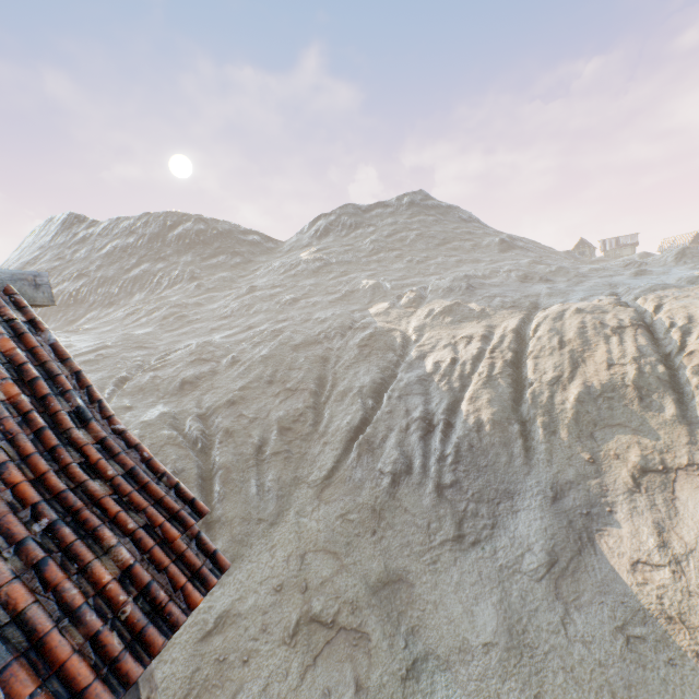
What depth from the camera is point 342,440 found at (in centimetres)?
2562

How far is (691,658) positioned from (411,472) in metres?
13.1

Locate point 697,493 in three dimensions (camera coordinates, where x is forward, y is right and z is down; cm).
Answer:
(1678, 1670, 690)

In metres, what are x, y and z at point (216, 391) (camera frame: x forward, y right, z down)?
(33.03, -12.54, 3.97)

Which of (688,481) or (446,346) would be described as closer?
(688,481)

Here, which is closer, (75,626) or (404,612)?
(75,626)

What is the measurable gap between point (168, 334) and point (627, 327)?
54.9 meters

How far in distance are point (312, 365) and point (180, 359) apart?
16034 mm

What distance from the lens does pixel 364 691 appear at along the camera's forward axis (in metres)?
13.0

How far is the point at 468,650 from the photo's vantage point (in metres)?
14.0

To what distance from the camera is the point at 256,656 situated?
14.5 metres

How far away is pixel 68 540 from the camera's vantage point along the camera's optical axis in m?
2.56

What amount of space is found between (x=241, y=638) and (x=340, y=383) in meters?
19.9

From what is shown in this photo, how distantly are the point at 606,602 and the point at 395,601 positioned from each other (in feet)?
28.4

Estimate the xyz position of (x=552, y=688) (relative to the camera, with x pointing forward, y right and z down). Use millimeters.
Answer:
(12312, 7137, 11947)

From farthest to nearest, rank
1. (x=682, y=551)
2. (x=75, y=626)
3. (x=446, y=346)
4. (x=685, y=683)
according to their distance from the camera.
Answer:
(x=446, y=346), (x=682, y=551), (x=685, y=683), (x=75, y=626)

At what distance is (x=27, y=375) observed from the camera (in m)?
3.27

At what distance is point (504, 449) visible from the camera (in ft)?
72.5

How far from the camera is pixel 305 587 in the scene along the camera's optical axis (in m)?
16.9

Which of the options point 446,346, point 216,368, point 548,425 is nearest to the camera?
point 548,425

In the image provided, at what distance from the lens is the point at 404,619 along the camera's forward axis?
15414 millimetres

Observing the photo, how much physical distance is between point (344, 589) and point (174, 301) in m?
64.3

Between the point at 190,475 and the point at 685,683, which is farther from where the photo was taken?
the point at 190,475
